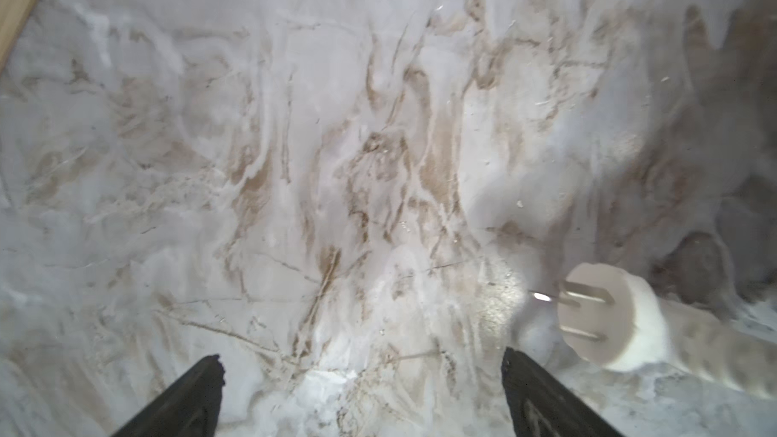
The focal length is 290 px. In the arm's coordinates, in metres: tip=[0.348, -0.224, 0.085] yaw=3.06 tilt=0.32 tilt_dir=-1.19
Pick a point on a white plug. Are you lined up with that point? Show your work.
White plug: at (625, 329)
Going straight down, the gripper lands at: (382, 275)
Gap right in the picture ~ 0.101 m
Gap up in the picture ~ -0.001 m
Picture right, in the arm's axes = (cos(yaw), sin(yaw)) = (cos(3.06), sin(3.06)) = (-0.997, 0.082)
Picture up, in the arm's axes = (-sin(yaw), cos(yaw)) = (-0.082, -0.997)
Move = gap right * picture right + gap up * picture up = 0.101 * (-0.997, 0.082) + (-0.001) * (-0.082, -0.997) = (-0.101, 0.009) m
Goal = tip + move = (0.348, -0.224) + (-0.101, 0.009) = (0.247, -0.215) m
Length of the move = sqrt((-0.101)**2 + 0.009**2) = 0.101 m
Lined up (within 0.02 m)? 0.101 >= 0.02, so no
